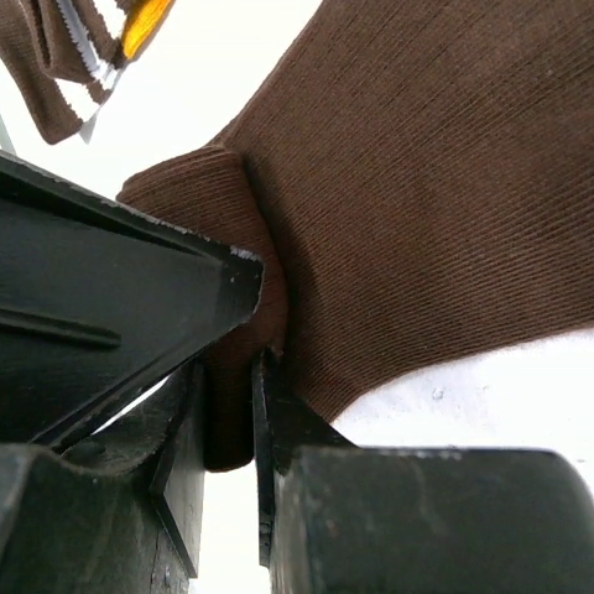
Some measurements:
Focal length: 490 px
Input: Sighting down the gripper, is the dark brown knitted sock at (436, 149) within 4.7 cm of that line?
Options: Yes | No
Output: No
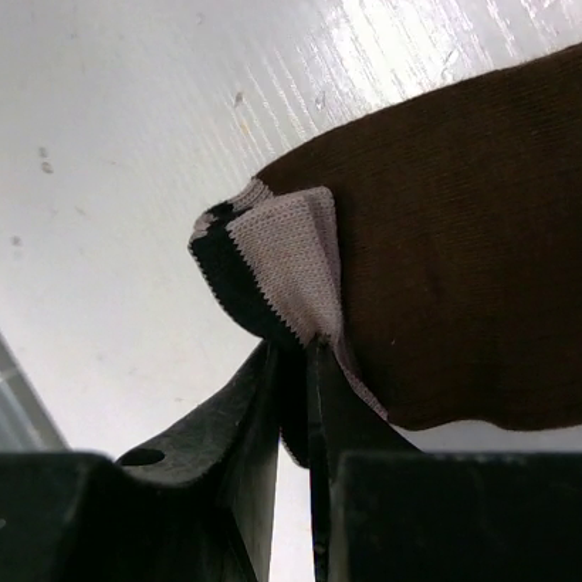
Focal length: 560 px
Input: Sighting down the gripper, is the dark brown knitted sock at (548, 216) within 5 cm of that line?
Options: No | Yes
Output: No
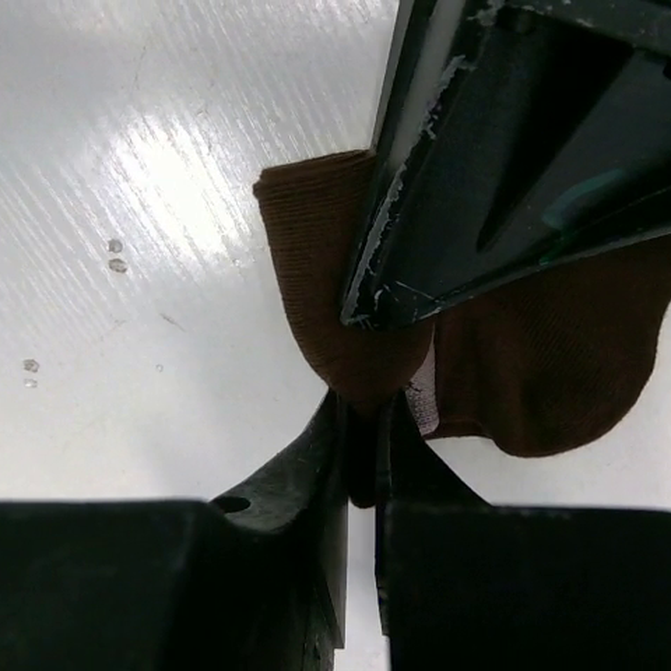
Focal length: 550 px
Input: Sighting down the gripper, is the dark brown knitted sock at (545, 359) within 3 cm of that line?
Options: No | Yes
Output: No
